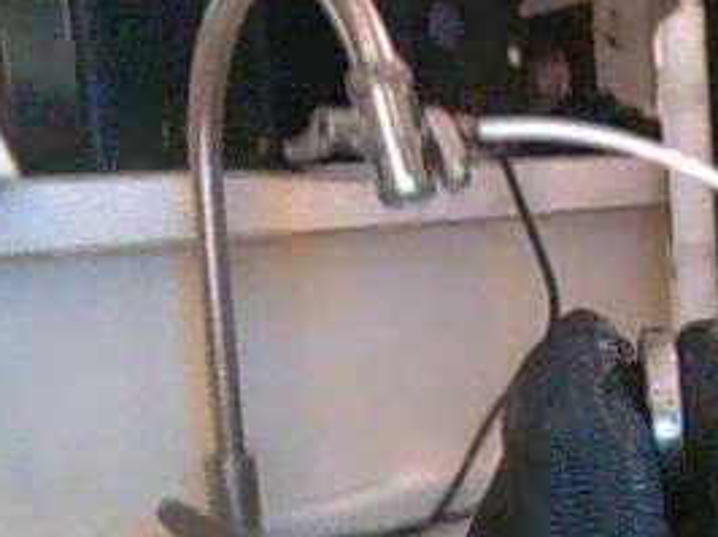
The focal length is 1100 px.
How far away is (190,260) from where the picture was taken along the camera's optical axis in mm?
626

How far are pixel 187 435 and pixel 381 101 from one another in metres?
0.286

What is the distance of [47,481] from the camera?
593 mm

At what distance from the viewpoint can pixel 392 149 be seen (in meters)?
0.409

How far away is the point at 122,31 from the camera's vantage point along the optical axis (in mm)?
701

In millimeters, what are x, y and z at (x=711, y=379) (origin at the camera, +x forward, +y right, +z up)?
(82, 27, -9)

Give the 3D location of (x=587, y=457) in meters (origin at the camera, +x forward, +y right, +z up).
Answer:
(0.071, 0.015, -0.013)

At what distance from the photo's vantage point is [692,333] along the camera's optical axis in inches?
3.55

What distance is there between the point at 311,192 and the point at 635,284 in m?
0.289

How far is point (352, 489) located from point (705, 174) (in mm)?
318

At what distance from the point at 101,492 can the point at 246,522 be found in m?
0.083

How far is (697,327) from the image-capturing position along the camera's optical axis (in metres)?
0.091

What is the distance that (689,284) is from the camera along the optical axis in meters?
0.691

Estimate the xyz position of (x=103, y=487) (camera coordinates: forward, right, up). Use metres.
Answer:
(0.607, -0.132, -0.116)

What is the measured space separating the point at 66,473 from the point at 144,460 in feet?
0.132

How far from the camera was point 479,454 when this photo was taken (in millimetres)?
726

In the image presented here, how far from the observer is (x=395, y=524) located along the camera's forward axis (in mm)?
682
